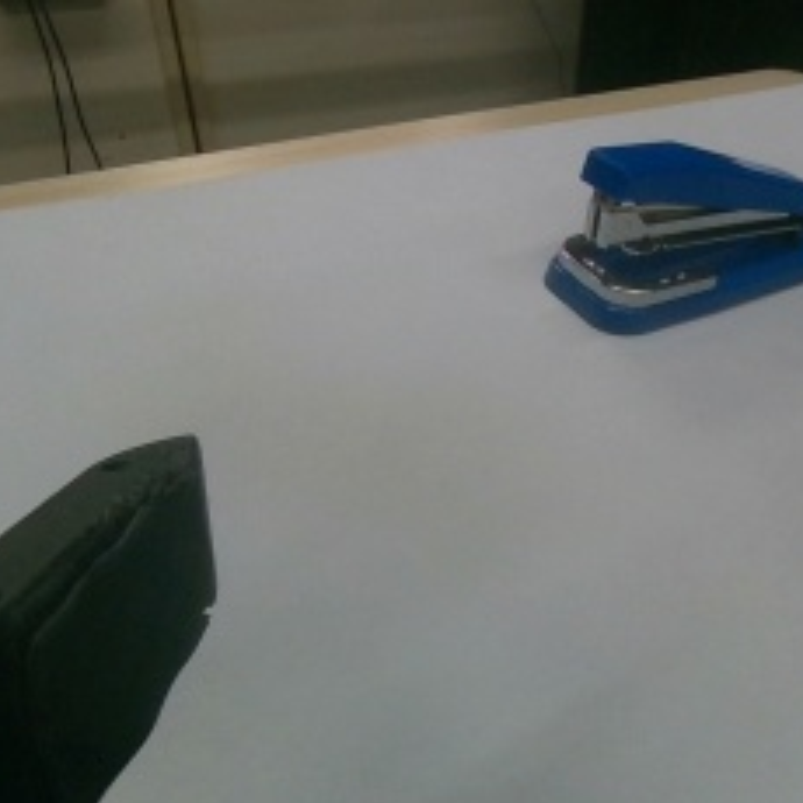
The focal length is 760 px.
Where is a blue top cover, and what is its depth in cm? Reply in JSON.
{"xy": [654, 172], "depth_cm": 27.3}
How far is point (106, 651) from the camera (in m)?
0.069
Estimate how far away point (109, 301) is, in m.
0.298
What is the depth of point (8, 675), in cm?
5.9
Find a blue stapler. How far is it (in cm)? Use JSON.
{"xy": [703, 235], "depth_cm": 30.4}
